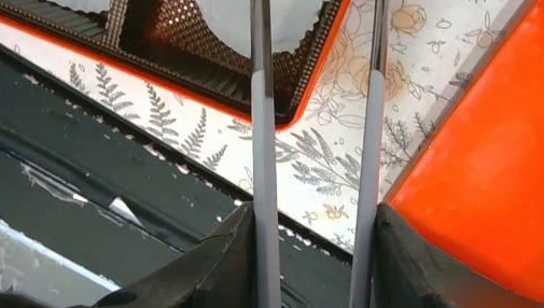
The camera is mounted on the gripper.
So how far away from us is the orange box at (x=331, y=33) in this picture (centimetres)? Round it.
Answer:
Approximately 22 centimetres.
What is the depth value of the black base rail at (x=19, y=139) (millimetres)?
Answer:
That's 341 millimetres.
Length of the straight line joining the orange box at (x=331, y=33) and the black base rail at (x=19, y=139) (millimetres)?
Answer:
It's about 240 millimetres.
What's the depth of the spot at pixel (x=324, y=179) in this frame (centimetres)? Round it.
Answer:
The camera is 31 centimetres from the spot at pixel (x=324, y=179).
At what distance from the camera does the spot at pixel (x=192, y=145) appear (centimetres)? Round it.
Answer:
The depth is 32 centimetres.
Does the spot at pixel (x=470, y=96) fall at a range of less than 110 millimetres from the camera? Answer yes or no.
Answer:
no
